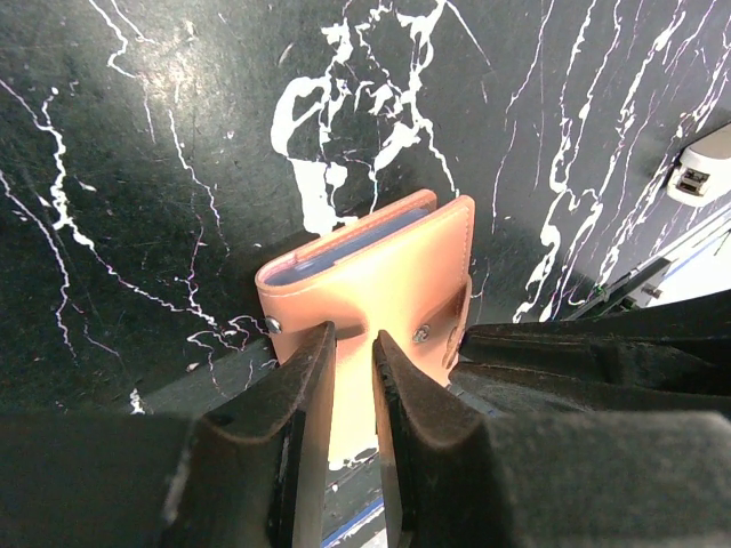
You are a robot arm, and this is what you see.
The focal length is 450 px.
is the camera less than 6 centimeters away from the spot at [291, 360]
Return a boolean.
False

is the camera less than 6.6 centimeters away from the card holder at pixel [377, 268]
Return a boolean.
False

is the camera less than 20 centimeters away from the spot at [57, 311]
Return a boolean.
True

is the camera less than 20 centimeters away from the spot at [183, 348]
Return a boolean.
True

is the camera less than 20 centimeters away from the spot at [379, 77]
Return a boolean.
True

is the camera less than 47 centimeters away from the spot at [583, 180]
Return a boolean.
True

